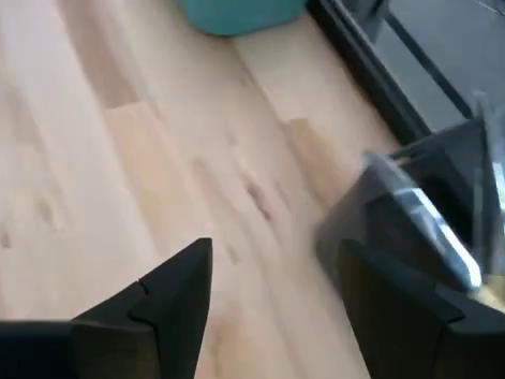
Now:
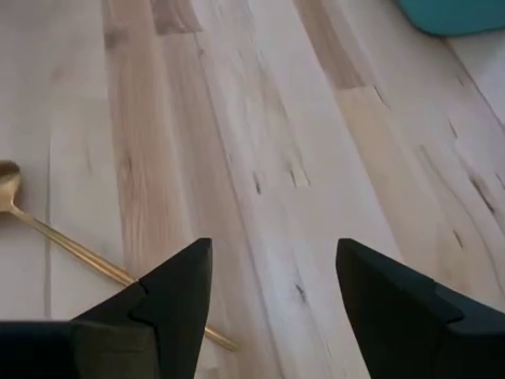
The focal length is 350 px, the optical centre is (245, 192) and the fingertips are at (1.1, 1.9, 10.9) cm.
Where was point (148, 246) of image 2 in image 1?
out of view
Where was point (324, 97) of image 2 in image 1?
[89, 118]
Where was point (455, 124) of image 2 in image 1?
[234, 129]
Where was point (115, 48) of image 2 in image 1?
out of view
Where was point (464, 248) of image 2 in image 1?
[237, 263]
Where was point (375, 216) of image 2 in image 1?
[142, 248]
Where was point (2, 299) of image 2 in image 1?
out of view
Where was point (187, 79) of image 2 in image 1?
out of view
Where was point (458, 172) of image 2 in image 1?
[234, 181]
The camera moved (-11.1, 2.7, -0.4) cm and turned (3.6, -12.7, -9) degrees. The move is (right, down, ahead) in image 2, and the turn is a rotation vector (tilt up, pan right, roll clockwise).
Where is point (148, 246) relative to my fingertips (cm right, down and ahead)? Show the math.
In image 1: out of view, so can't triangulate
Depth by eye: about 21.9 cm
Right of the camera = (x - centre x) * depth / focal length = (148 - 245) * 21.9 / 350 = -6.1 cm
Down from the camera = (y - centre y) * depth / focal length = (246 - 192) * 21.9 / 350 = 3.4 cm
Offset = (right, down, depth) - fingertips = (-6.1, 3.4, 21.9) - (1.1, 1.9, 10.9) = (-7.2, 1.5, 11.0) cm
Between the fingers? no
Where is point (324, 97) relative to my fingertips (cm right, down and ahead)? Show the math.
In image 1: (89, 118)
Lens distortion: small
Corrected for the turn = (89, 118) rotated by (-3.6, 12.7, 9) degrees = (186, 129)
Parallax in x = 186 - 324 = -138 px
Pixels from centre = 186 - 245 = -59 px
Depth = (focal length * move right - pixels from centre * move ahead) / parallax = (350 * (-11.1) - (-59) * (-0.4)) / (-138) = (-3885 - 23.6) / (-138) = -3908.6 / (-138) = 28.3 cm
Right of the camera = (x - centre x) * depth / focal length = (324 - 245) * 28.3 / 350 = 6.4 cm
Down from the camera = (y - centre y) * depth / focal length = (97 - 192) * 28.3 / 350 = -7.7 cm
Offset = (right, down, depth) - fingertips = (6.4, -7.7, 28.3) - (1.1, 1.9, 10.9) = (5.3, -9.6, 17.4) cm
Between the fingers? no
